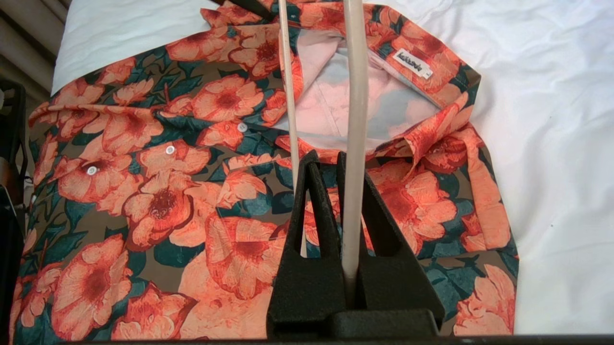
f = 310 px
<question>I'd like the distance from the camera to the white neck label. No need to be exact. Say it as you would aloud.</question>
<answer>Fourteen inches</answer>
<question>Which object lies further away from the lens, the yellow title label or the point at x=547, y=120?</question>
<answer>Not in the image</answer>
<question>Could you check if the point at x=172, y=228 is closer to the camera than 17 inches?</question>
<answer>Yes</answer>
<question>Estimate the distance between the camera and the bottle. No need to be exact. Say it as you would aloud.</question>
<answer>No bottle in view</answer>
